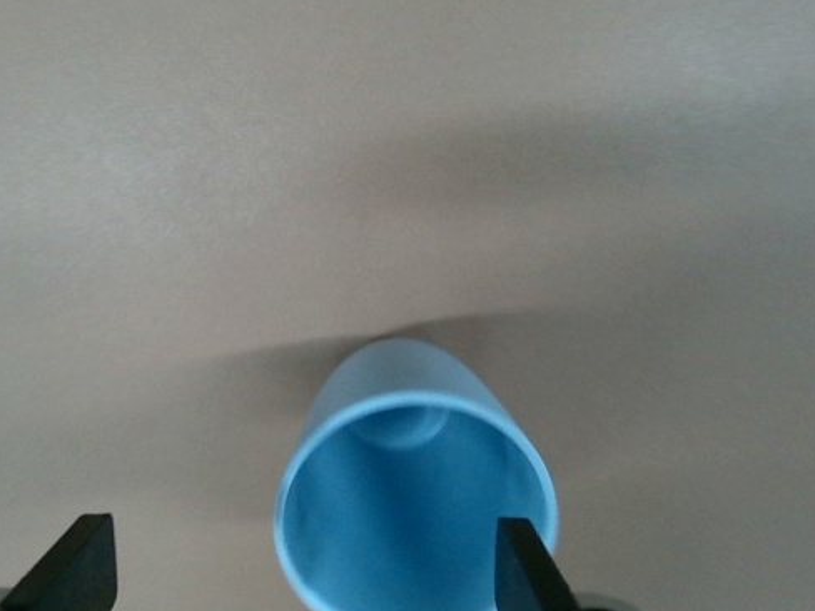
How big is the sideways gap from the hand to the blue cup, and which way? right: 3.7 centimeters
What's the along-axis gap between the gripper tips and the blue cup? 10.4 centimeters
